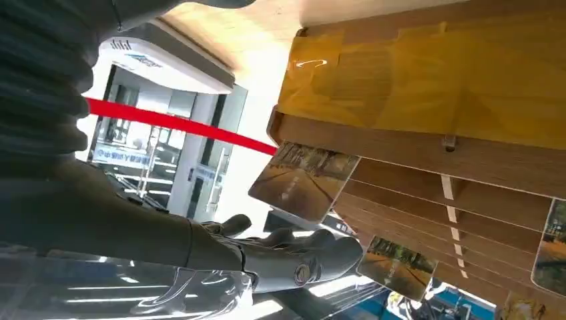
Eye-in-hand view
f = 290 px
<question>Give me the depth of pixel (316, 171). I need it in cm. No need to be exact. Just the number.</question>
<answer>15</answer>
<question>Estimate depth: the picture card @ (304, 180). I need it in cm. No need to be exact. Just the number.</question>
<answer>15</answer>
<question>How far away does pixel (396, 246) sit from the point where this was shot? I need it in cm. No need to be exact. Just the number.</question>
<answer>24</answer>
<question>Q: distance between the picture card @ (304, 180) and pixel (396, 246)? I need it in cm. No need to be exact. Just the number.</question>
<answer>13</answer>
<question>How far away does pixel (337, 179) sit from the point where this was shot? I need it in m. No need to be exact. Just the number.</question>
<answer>0.14</answer>
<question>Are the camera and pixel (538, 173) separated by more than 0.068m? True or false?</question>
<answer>True.</answer>
